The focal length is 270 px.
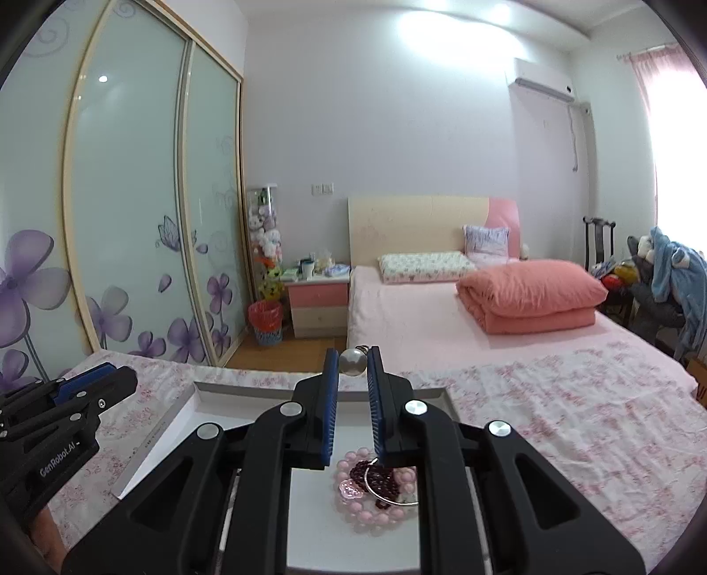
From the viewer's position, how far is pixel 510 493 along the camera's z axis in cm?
3.9

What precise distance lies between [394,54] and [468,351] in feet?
7.883

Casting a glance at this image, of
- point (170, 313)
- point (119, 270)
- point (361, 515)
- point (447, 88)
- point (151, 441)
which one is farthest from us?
point (447, 88)

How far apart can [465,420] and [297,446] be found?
0.928ft

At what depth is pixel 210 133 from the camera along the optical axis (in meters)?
1.477

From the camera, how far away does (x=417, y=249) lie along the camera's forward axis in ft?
6.983

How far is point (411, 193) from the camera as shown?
208.4cm

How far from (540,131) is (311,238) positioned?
2.441 metres

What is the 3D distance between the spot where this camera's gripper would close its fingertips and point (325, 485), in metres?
0.169

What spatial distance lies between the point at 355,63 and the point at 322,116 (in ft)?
1.993

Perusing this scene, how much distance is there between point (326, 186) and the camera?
208.0cm

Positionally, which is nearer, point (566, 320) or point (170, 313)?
point (566, 320)

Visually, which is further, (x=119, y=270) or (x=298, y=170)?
(x=298, y=170)

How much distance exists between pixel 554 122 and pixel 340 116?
2158 millimetres

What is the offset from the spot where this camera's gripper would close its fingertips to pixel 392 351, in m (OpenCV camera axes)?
(0.148, 0.208, 0.889)

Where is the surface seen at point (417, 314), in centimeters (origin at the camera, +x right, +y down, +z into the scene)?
(31.5, 13.4, 130.5)

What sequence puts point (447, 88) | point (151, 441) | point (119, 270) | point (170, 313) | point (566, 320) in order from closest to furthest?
1. point (151, 441)
2. point (119, 270)
3. point (566, 320)
4. point (170, 313)
5. point (447, 88)

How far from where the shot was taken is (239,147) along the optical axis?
6.338 feet

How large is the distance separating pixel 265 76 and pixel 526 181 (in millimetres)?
2532

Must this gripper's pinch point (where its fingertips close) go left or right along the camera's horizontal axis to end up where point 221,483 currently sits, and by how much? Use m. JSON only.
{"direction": "left", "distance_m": 0.035}

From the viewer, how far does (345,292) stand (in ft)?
6.351

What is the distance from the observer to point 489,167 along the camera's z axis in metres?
1.993

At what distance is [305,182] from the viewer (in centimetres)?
207.3

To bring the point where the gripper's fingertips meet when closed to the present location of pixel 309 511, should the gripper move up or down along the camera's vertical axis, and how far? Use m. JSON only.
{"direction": "down", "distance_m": 0.159}

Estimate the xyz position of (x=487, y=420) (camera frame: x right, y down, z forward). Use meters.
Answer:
(0.159, 0.158, 0.269)

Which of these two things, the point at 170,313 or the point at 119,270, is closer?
the point at 119,270

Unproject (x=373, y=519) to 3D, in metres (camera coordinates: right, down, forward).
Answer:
(0.016, 0.189, 0.162)
